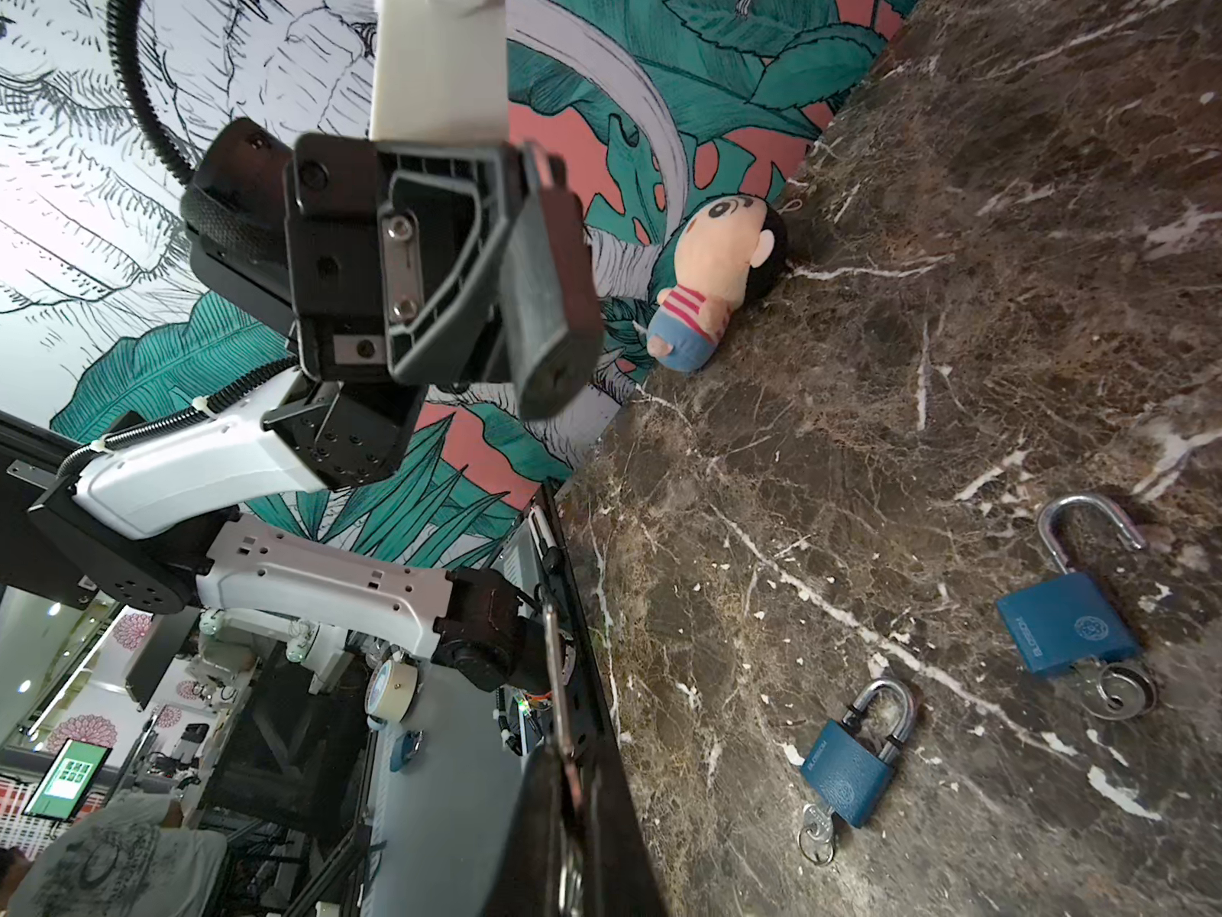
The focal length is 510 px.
Query: How long is the padlock at pixel (844, 772), as best you can tell in cm? Number only.
Result: 7.2
Query: Quick one: depth of the padlock at pixel (844, 772) in cm? Number only.
Result: 27.1
